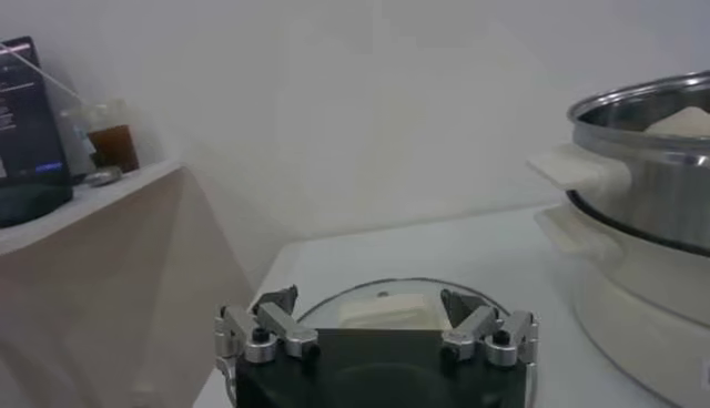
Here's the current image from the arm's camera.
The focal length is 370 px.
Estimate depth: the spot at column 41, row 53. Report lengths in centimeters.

65cm, roughly.

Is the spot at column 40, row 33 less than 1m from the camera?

yes

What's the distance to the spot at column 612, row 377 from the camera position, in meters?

Approximately 0.30m.

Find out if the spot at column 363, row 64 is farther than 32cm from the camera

yes

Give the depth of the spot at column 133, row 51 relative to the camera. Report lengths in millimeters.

Somewhere near 631mm.

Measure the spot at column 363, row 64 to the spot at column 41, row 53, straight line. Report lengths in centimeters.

58cm

